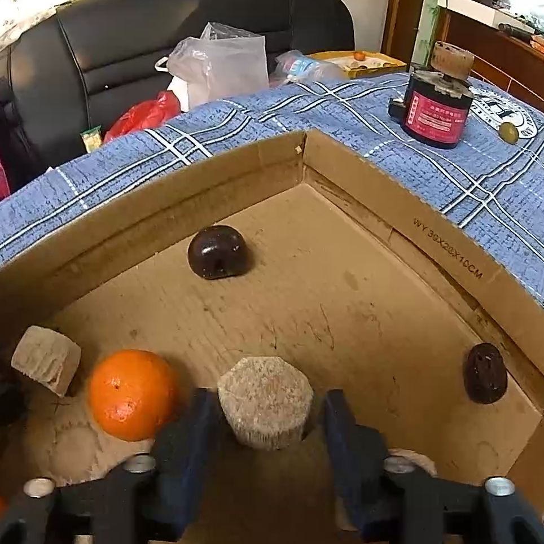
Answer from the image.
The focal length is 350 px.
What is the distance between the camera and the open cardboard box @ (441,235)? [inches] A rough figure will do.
6 in
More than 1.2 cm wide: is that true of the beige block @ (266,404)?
yes
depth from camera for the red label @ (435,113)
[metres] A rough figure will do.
0.22 m
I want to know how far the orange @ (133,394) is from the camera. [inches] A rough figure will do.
4 in
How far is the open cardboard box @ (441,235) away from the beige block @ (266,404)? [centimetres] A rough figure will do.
11 cm
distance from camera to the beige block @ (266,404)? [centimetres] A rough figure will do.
11 cm
